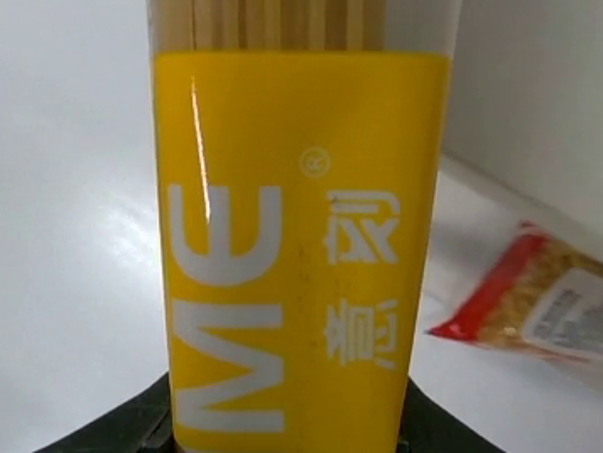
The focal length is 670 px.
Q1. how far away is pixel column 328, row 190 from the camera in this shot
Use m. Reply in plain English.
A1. Somewhere near 0.081 m.

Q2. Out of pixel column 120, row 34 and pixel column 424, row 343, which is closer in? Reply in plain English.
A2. Pixel column 424, row 343 is nearer.

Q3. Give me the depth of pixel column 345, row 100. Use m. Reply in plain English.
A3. Looks like 0.081 m.

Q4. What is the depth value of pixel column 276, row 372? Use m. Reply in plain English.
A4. Somewhere near 0.084 m.

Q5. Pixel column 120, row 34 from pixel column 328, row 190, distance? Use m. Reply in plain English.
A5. Estimated: 0.553 m.

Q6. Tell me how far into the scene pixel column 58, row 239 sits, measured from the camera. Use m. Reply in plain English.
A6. The depth is 0.555 m.

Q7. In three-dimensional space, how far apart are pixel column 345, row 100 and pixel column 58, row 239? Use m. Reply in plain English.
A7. I get 0.517 m.

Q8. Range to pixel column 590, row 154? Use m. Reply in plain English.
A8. About 0.149 m.

